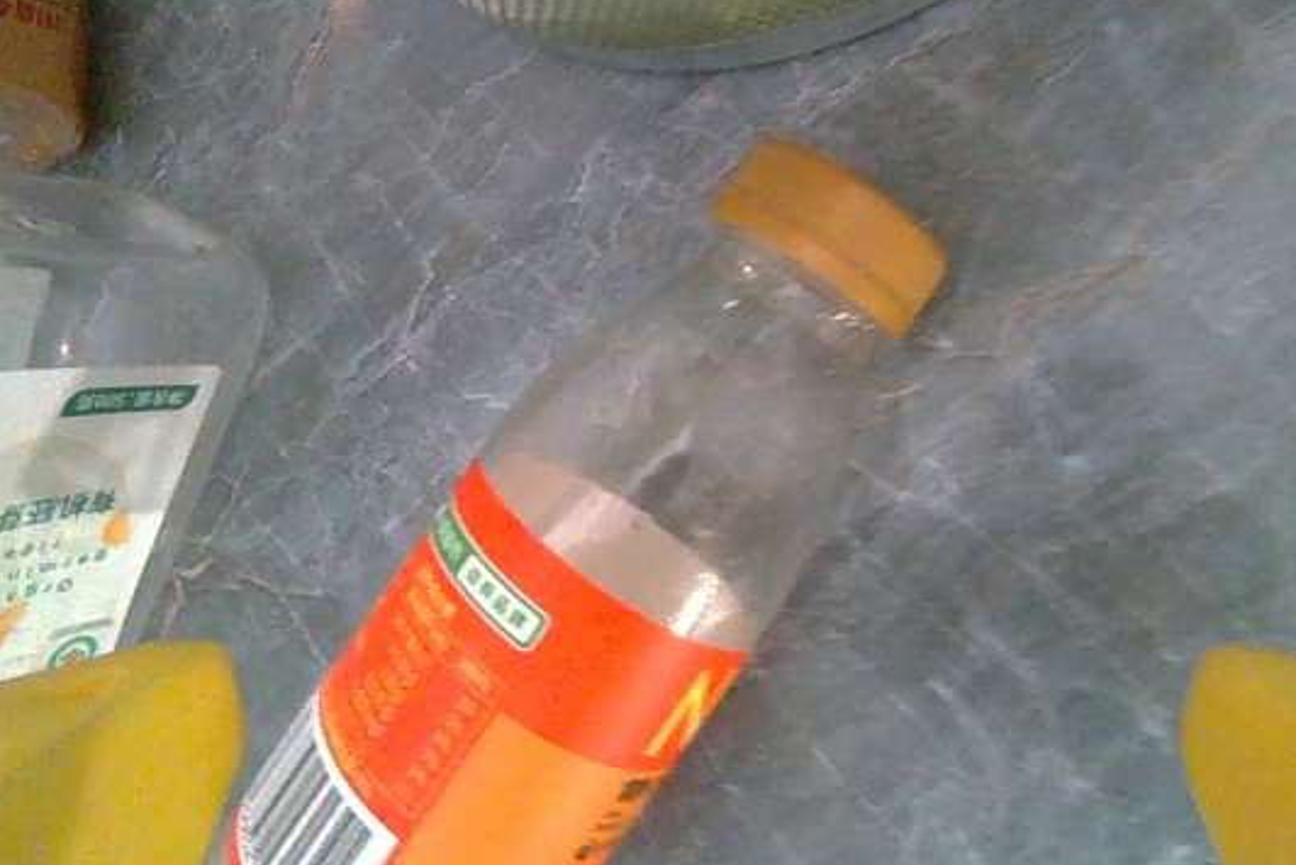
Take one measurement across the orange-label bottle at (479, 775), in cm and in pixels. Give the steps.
Actual size ≈ 5.4 cm
Opposite edges: (332, 671), (603, 862)
Size in pixels = √((603 - 332)² + (862 - 671)²) = 332 px
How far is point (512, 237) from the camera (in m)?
0.214
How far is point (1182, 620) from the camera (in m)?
0.162
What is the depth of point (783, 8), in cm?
17.1
